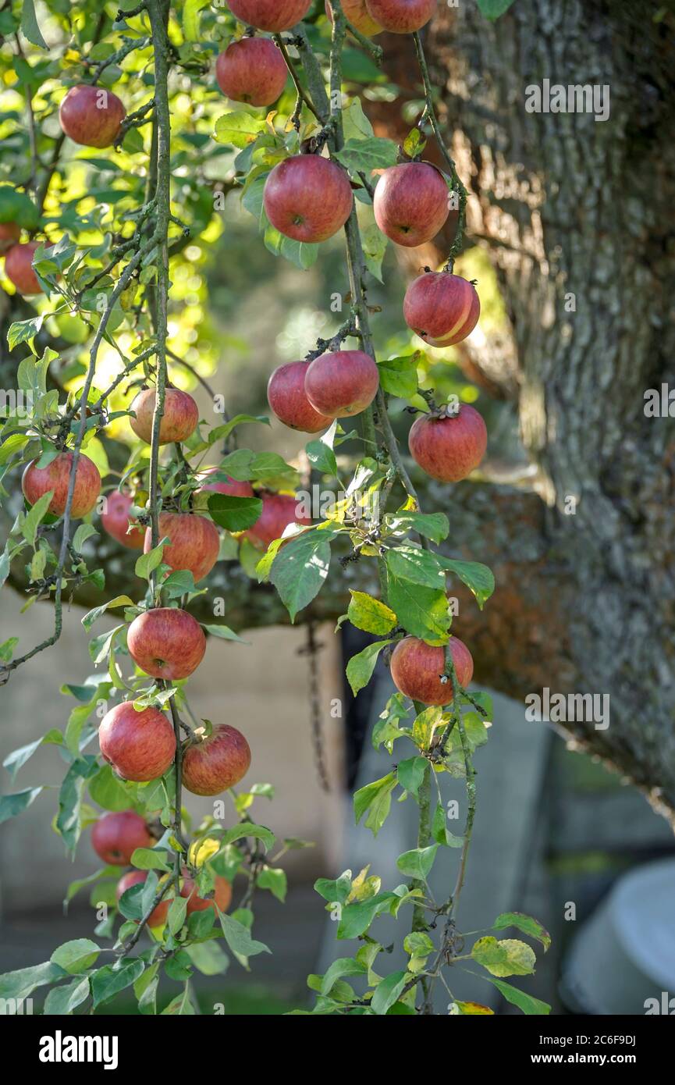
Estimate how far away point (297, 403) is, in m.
2.314
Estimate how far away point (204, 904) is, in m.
2.560
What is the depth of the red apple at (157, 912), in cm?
259.9
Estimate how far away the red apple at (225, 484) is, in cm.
241.5
